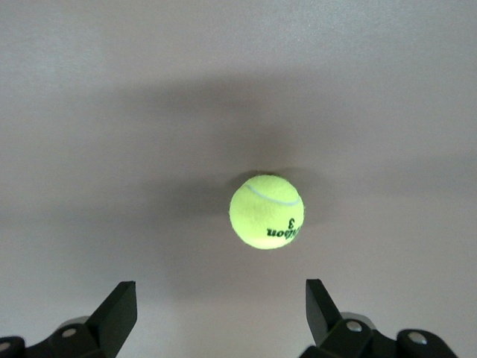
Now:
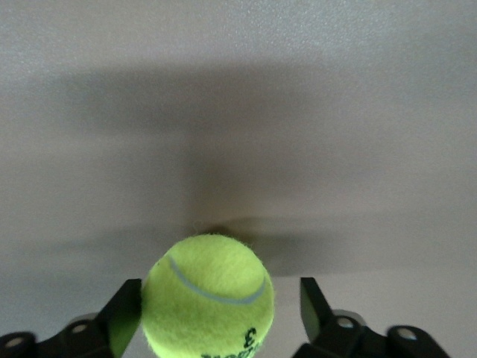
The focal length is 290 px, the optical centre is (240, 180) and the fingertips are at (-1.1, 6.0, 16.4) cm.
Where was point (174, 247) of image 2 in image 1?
[248, 180]
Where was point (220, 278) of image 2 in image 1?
[275, 192]
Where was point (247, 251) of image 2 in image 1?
[288, 182]
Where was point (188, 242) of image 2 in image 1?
[257, 177]
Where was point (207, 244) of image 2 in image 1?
[267, 177]
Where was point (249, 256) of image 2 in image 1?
[290, 184]
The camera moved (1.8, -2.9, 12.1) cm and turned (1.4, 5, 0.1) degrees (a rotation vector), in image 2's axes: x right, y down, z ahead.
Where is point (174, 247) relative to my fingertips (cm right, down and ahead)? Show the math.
In image 1: (248, 180)
Lens distortion: small
With the camera's turn undone = (248, 180) rotated by (-1.4, -5, -0.1) degrees = (223, 187)
Shift in y = 187 - 247 = -60 px
Pixels from centre = 187 - 180 = 7 px
Depth = (focal length × move down - pixels from centre × move ahead) / shift = (290 × (-2.9) - 7 × 12.1) / (-60) = (-841 - 84.7) / (-60) = -925.7 / (-60) = 15.4 cm
Right of the camera = (x - centre x) × depth / focal length = (174 - 240) × 15.4 / 290 = -3.5 cm
Down from the camera = (y - centre y) × depth / focal length = (247 - 180) × 15.4 / 290 = 3.6 cm
Offset = (right, down, depth) - fingertips = (-3.5, 3.6, 15.4) - (-1.1, 6.0, 16.4) = (-2.4, -2.4, -1.0) cm
Is that point where the fingertips would close? no
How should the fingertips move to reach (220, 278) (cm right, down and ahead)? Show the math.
In image 1: (275, 192)
Lens distortion: small
With the camera's turn undone = (275, 192) rotated by (-1.4, -5, -0.1) degrees = (250, 199)
Shift in y = 199 - 278 = -79 px
Pixels from centre = 199 - 180 = 19 px
Depth = (focal length × move down - pixels from centre × move ahead) / shift = (290 × (-2.9) - 19 × 12.1) / (-79) = (-841 - 229.9) / (-79) = -1070.9 / (-79) = 13.6 cm
Right of the camera = (x - centre x) × depth / focal length = (220 - 240) × 13.6 / 290 = -0.9 cm
Down from the camera = (y - centre y) × depth / focal length = (278 - 180) × 13.6 / 290 = 4.6 cm
Offset = (right, down, depth) - fingertips = (-0.9, 4.6, 13.6) - (-1.1, 6.0, 16.4) = (0.2, -1.4, -2.8) cm
Is that point where the fingertips would close? maybe
